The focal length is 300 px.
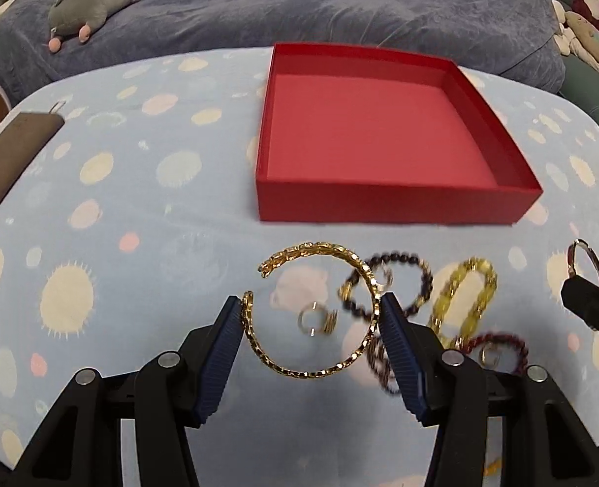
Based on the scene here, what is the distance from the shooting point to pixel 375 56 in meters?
0.324

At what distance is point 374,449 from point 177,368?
0.145 meters

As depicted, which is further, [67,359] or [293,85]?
[293,85]

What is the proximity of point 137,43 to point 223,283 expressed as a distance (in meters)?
0.871

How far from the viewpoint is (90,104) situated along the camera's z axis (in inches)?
12.97

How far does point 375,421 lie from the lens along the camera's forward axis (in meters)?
0.160

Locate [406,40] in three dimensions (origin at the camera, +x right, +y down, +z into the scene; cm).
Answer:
(31.6, -59.7, 71.1)

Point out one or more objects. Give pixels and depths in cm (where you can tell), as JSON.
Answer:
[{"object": "ring", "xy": [318, 319]}, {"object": "brown pouch", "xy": [3, 167]}, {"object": "empty red box", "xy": [387, 206], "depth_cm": 21.3}, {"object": "chunky yellow bracelet", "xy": [465, 289]}, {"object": "gold chain bracelet", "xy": [289, 369]}]

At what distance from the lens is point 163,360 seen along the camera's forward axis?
0.239ft

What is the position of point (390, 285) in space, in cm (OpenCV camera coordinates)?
(6.4, 3.1, 20.9)

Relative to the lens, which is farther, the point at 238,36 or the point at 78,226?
the point at 238,36

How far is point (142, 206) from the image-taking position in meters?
0.238

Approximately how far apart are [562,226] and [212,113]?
41.4cm

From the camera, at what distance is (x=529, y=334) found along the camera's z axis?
0.187m

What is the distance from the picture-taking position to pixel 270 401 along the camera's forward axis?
169 mm

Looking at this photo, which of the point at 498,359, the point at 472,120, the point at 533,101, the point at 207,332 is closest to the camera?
the point at 207,332

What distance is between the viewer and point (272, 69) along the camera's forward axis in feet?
0.909

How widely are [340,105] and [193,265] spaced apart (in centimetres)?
23.6
